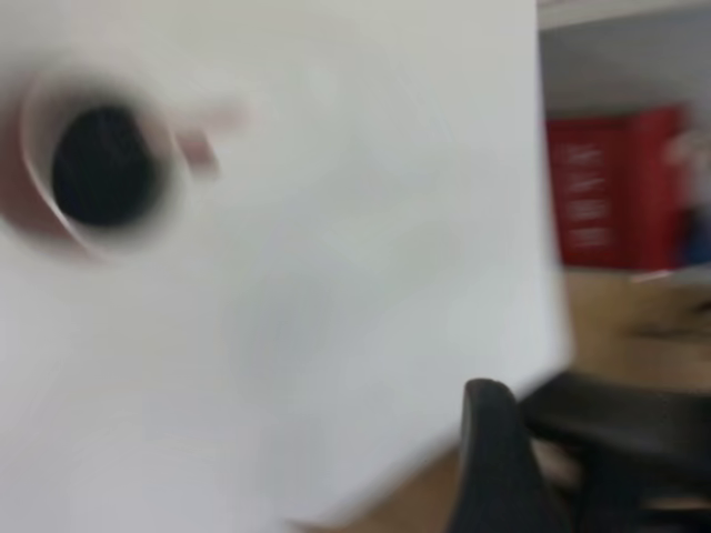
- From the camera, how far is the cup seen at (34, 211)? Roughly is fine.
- Around 0.41 m.
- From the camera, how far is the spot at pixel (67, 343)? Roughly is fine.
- Around 0.43 m.
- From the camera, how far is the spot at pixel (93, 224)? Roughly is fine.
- Around 0.37 m.
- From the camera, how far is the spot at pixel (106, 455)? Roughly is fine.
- Around 0.45 m.
